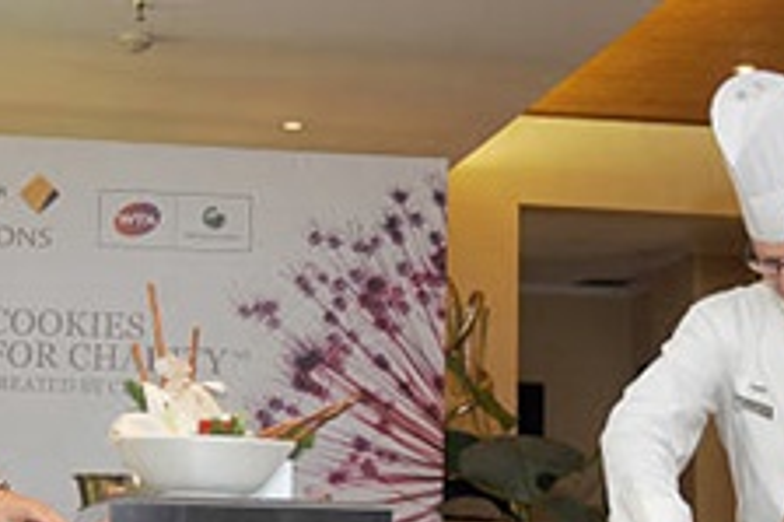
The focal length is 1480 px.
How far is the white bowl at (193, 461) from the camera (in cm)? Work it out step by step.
Endpoints: (122, 462), (290, 462)
Actual size ≈ 16.0 cm
Size in pixels = 290 - 122 = 168 px
Distance from the camera = focal length × actual size / size in pixels = 1480 × 16.0 / 168 = 141.0 cm
